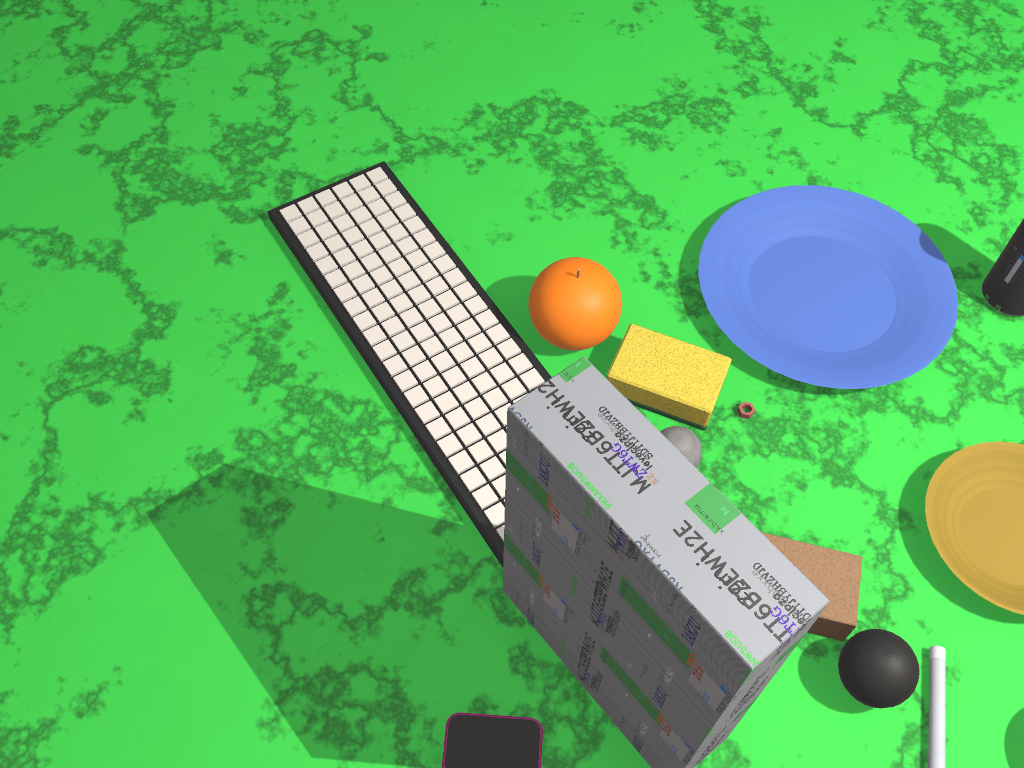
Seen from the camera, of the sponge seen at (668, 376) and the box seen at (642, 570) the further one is the sponge.
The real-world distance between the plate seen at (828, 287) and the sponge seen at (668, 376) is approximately 208 mm.
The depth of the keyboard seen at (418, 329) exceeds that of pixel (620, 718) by 191 mm.
